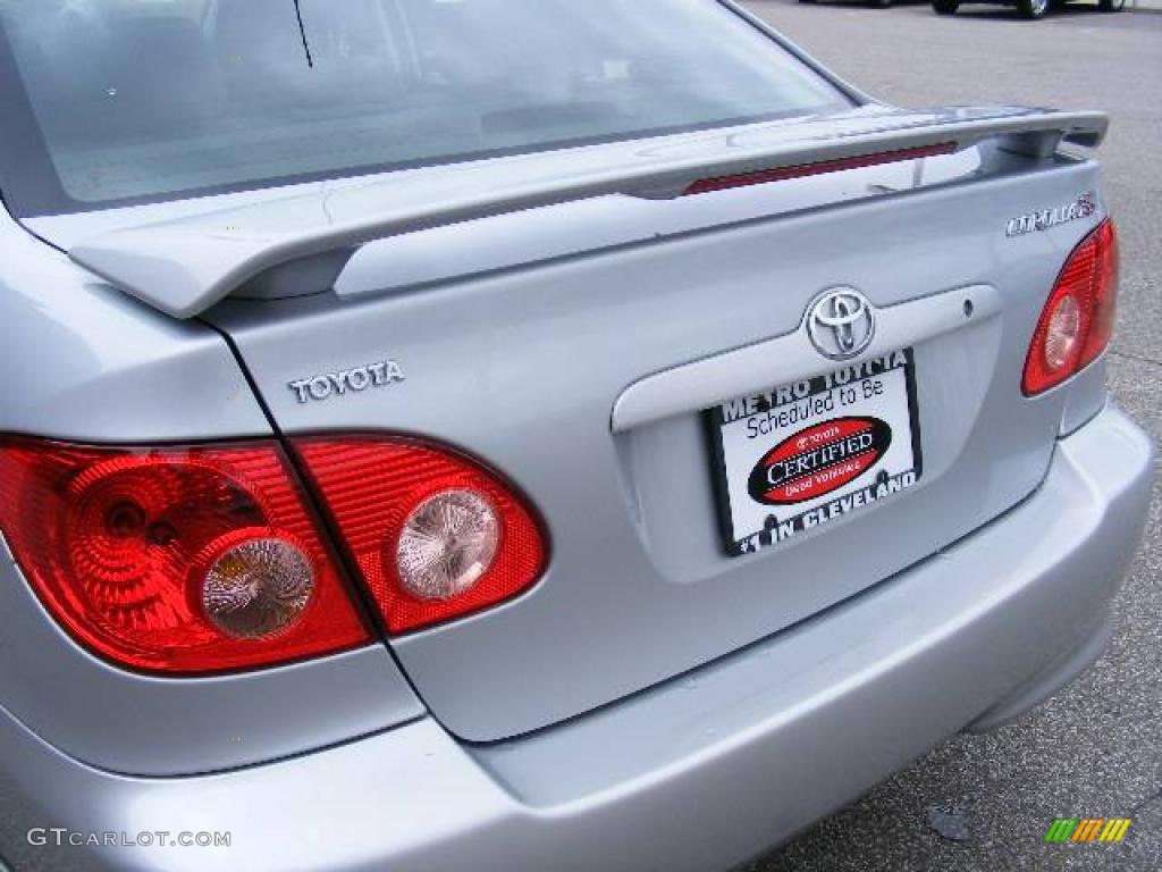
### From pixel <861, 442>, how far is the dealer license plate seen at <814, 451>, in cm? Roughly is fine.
8 centimetres

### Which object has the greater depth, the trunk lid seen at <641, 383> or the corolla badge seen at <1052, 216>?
the corolla badge

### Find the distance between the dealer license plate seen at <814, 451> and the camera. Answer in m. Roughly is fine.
2.39 metres

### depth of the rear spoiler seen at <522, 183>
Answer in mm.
2199 millimetres

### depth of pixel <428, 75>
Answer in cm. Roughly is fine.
287 centimetres

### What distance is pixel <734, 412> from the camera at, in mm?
2278 millimetres

